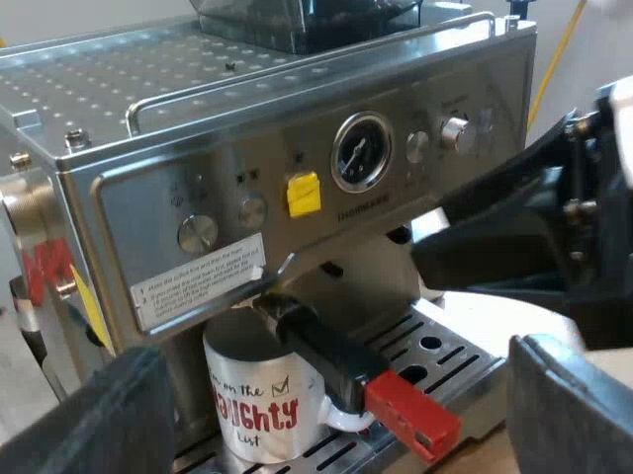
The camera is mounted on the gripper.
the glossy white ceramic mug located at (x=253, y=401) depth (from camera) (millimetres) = 400
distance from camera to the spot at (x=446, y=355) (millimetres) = 518
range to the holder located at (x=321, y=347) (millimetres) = 323
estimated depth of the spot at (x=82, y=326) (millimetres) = 385
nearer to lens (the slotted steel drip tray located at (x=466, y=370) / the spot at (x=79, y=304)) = spot at (x=79, y=304)
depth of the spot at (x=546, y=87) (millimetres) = 1466
